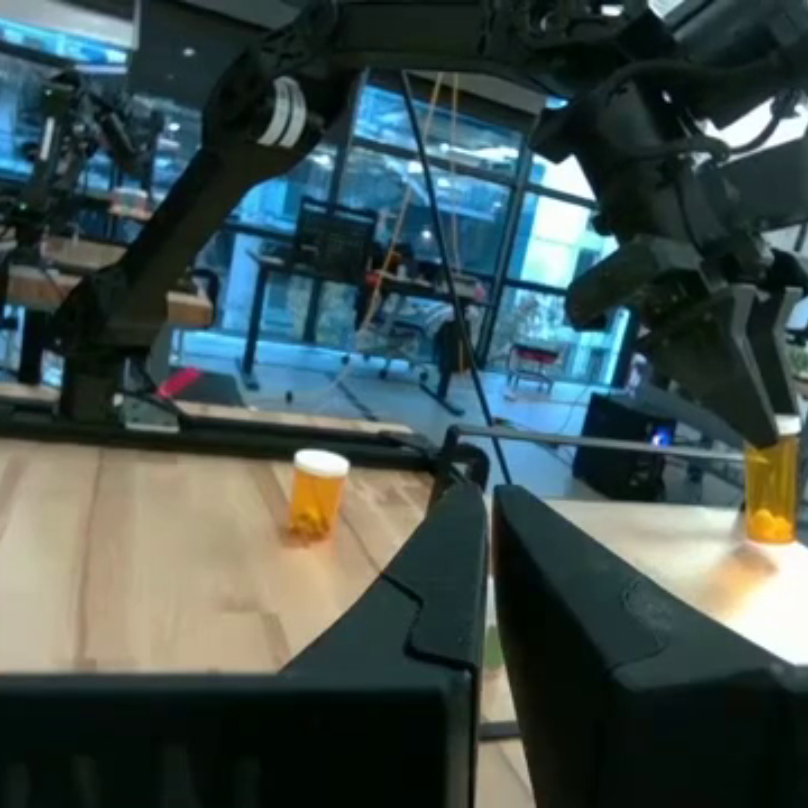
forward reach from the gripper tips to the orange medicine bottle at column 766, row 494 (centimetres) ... 22.1
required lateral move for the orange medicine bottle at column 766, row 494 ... right
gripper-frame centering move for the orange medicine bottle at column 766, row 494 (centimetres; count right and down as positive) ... (15.1, 10.9)
